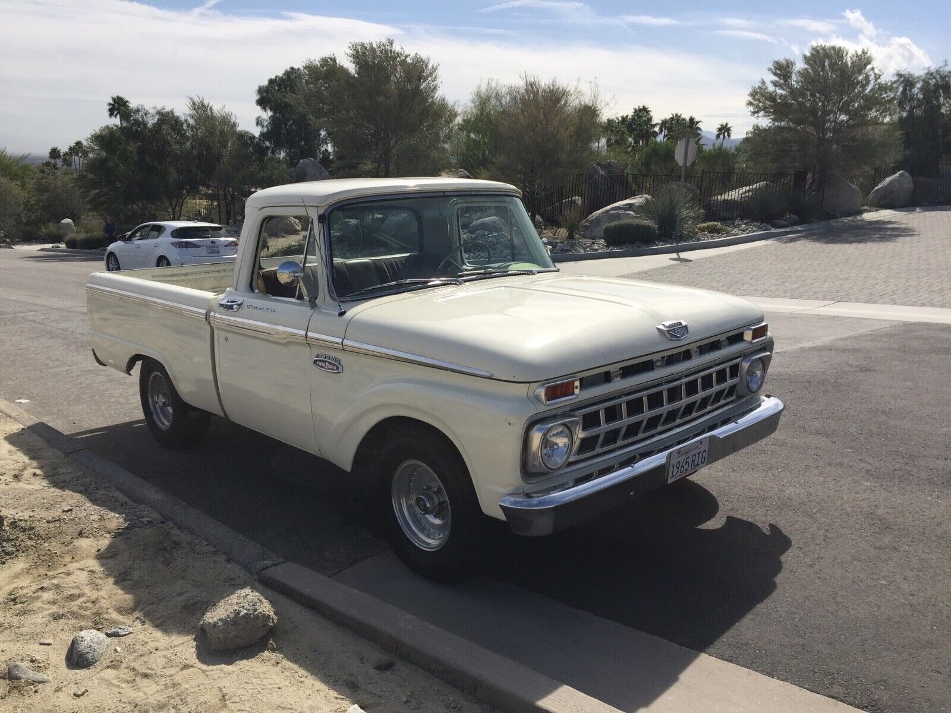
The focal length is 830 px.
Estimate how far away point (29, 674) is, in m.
3.504
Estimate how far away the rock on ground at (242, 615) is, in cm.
364.5
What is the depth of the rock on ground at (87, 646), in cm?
363.7
